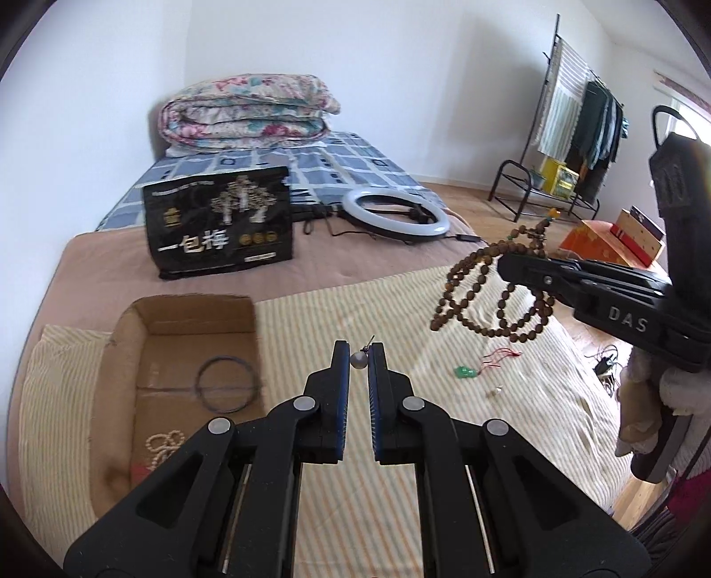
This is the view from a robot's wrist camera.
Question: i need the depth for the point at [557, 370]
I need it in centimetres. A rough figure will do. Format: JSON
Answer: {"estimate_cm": 34}

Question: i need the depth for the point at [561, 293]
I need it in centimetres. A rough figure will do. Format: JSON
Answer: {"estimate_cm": 12}

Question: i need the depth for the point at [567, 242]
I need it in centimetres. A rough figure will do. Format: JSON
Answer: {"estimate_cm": 133}

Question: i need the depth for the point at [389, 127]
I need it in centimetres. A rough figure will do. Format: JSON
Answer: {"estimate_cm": 154}

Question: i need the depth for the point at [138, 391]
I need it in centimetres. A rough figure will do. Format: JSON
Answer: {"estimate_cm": 22}

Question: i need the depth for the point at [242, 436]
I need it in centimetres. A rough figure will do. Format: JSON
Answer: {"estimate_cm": 6}

